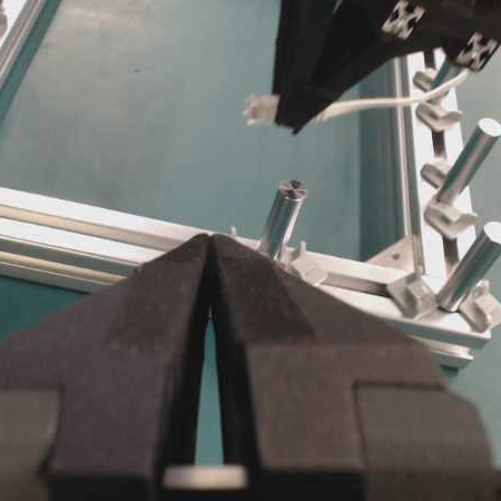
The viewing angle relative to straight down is 40°.
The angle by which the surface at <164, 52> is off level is 0°.
